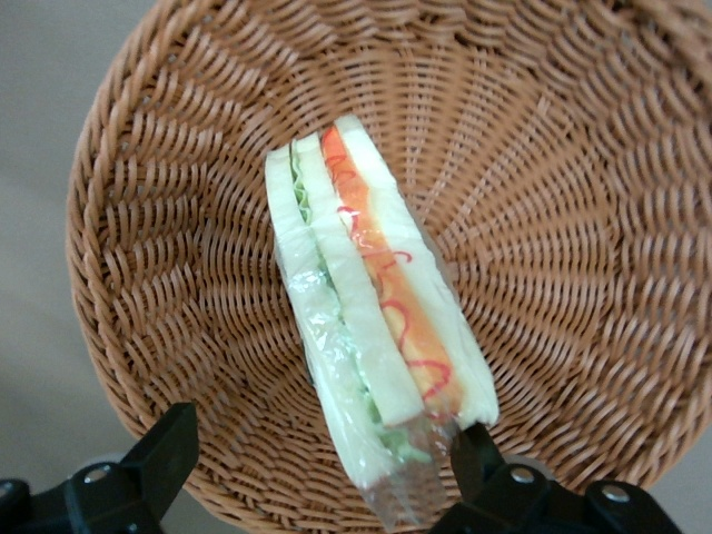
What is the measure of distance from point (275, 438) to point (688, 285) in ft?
0.704

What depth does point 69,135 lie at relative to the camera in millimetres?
230

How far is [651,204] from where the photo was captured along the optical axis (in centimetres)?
19.8

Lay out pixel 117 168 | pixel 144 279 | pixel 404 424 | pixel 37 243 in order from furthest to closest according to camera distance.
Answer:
pixel 37 243 → pixel 144 279 → pixel 117 168 → pixel 404 424

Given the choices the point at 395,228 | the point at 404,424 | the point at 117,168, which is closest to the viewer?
the point at 404,424

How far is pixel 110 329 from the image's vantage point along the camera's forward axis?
0.190m

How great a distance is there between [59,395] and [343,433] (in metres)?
0.223

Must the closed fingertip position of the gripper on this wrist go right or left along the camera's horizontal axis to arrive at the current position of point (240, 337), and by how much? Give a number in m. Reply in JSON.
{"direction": "left", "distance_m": 0.051}

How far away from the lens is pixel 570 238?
0.215 m

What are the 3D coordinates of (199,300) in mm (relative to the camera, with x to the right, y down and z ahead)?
(-86, 15, 232)

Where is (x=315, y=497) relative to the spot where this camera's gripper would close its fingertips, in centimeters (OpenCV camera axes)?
(-1.0, 6.3, 5.8)

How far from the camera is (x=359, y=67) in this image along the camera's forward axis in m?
0.205

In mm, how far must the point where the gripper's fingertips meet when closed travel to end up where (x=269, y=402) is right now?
89

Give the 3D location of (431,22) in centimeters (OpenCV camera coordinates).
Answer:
(3.3, -11.5, 19.7)

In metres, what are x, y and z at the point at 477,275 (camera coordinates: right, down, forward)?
(0.061, 0.001, 0.220)

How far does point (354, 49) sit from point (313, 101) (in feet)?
0.103

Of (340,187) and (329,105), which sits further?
(329,105)

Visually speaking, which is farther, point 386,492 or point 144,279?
point 144,279

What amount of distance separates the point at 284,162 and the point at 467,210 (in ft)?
0.305

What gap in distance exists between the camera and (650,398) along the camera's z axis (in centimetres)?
20.0

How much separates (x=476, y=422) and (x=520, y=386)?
0.387 feet

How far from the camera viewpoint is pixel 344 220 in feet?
0.513

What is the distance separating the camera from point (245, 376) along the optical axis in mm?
239

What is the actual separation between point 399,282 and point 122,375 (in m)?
0.138

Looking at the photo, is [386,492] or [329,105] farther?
[329,105]

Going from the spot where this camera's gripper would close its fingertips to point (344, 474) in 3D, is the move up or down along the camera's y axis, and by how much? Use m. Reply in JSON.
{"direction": "down", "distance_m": 0.057}

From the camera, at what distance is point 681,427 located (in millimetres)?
189
